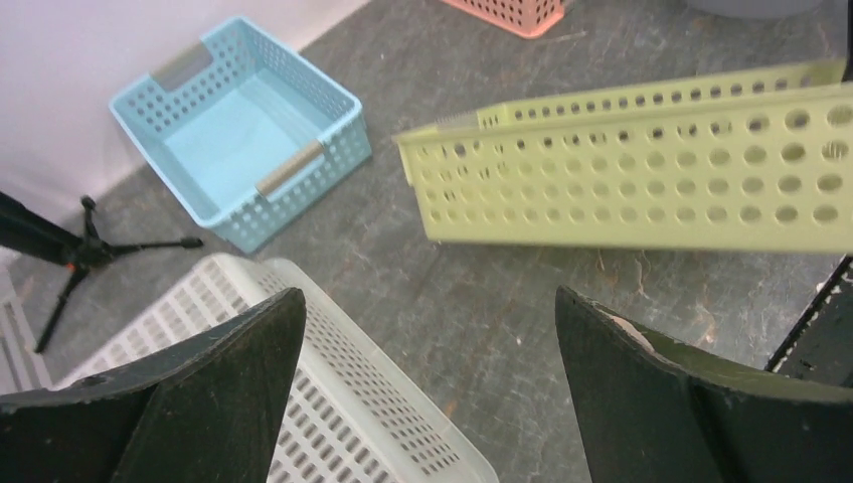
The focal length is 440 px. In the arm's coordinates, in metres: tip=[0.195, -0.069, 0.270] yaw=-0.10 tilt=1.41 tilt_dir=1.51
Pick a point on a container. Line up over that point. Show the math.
Container: pixel (691, 163)
Going straight down, the gripper lands at: (493, 414)
Error right in the picture ≈ 0.129 m
Error up in the picture ≈ 0.092 m
Picture right, in the arm's axes = (cos(yaw), sin(yaw)) = (cos(-0.10), sin(-0.10)) = (0.995, -0.100)
Picture up, in the arm's axes = (-sin(yaw), cos(yaw)) = (0.100, 0.995)
Move = error right × picture right + error up × picture up = 0.129 × (0.995, -0.100) + 0.092 × (0.100, 0.995) = (0.138, 0.079) m
New position = tip + move = (0.195, -0.069) + (0.138, 0.079) = (0.333, 0.010) m
Distance to move = √(0.138² + 0.079²) = 0.159 m
Lined up to begin with (within 0.02 m)? 0.159 ≥ 0.02, so no
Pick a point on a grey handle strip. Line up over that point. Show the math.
Grey handle strip: pixel (277, 178)
Going straight down, the gripper lands at: (493, 414)
Error right in the picture ≈ -0.193 m
Error up in the picture ≈ 0.216 m
Picture right, in the arm's axes = (cos(yaw), sin(yaw)) = (cos(-0.10), sin(-0.10)) = (0.995, -0.100)
Picture up, in the arm's axes = (-sin(yaw), cos(yaw)) = (0.100, 0.995)
Move = error right × picture right + error up × picture up = -0.193 × (0.995, -0.100) + 0.216 × (0.100, 0.995) = (-0.170, 0.234) m
New position = tip + move = (0.195, -0.069) + (-0.170, 0.234) = (0.025, 0.165) m
Distance to move = √((-0.170)² + 0.234²) = 0.289 m
Lined up to begin with (within 0.02 m)? 0.289 ≥ 0.02, so no
